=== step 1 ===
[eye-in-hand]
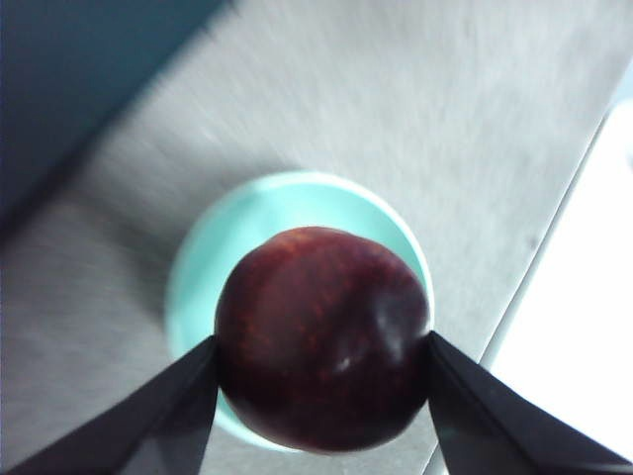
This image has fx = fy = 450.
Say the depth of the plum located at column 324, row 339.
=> 97 mm
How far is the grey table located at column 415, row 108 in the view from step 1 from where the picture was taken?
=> 300 mm
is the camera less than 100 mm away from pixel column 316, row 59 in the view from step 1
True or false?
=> false
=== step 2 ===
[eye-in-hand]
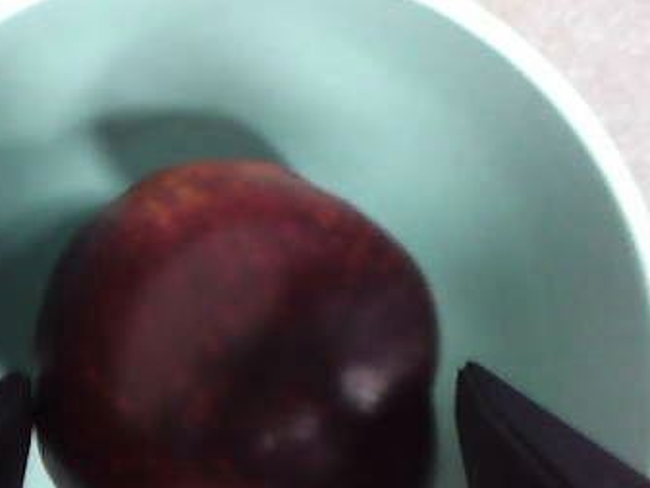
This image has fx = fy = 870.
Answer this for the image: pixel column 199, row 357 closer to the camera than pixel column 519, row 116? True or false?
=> true
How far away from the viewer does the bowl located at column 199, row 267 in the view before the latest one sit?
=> 208 mm
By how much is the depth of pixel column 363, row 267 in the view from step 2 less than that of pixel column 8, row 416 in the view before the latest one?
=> 101 mm
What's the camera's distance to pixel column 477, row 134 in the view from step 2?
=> 134 mm
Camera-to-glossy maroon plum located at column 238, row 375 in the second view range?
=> 99 mm
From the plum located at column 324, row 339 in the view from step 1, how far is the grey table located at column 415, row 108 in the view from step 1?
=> 239 mm
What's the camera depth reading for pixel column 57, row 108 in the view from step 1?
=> 235 mm
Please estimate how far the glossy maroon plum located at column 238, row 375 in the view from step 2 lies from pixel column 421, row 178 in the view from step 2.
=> 61 mm
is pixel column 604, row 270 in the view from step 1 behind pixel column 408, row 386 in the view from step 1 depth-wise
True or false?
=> true
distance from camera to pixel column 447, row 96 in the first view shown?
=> 309 mm
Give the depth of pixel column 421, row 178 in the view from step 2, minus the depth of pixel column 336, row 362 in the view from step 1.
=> 52 mm
